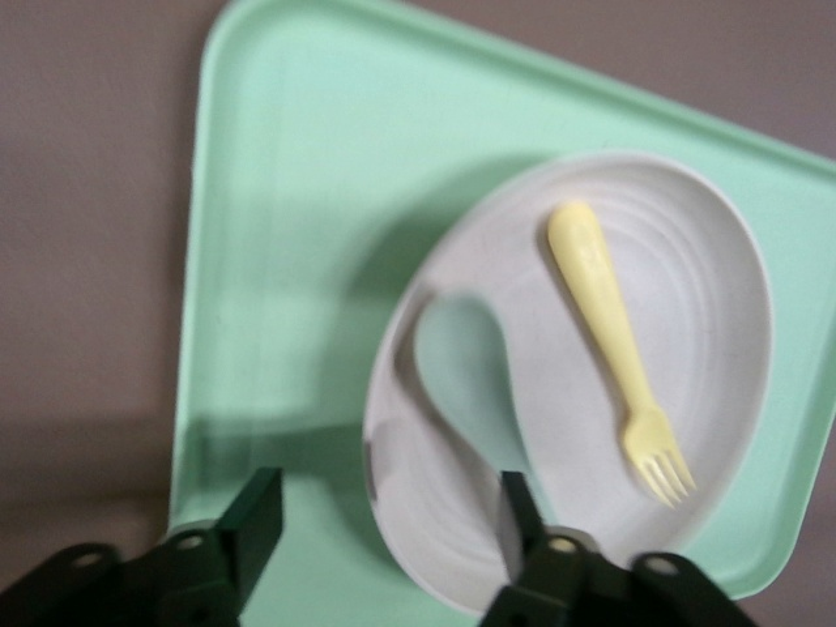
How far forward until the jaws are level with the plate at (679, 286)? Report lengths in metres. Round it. Roughly 0.08 metres.
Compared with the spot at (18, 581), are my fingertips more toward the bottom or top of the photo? The fingertips are nearer the top of the photo than the spot at (18, 581).
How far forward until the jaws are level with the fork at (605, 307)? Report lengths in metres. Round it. Roughly 0.05 metres.
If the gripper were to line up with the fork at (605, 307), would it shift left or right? Looks like right.
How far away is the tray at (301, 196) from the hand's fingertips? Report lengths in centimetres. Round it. 11 centimetres in a straight line.
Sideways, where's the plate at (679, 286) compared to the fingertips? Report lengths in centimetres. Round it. Close to 13 centimetres to the right.
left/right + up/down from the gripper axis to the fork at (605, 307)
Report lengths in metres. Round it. Shift 0.09 metres to the right and 0.06 metres up.
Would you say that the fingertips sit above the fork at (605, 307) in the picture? No.
